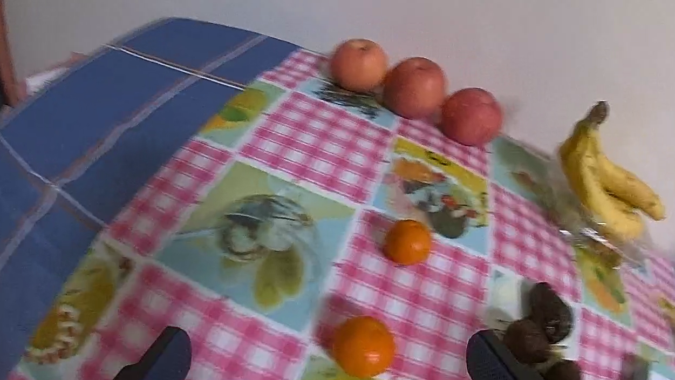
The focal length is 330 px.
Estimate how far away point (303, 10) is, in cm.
40.2
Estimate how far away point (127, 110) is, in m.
0.291
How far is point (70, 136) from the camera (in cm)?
25.5
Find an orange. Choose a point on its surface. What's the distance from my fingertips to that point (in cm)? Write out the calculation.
Where the fingertips would meet: at (325, 317), depth: about 13.1 cm
Orange: at (363, 345), depth: about 17.8 cm
Ahead = object depth - fingertip depth = 17.8 - 13.1 = 4.7 cm
Right of the fingertips: about 2.2 cm
Down from the fingertips: about 2.9 cm
Straight-line distance = sqrt(ahead^2 + right^2 + down^2) = sqrt(4.7^2 + 2.2^2 + 2.9^2) = 5.9 cm
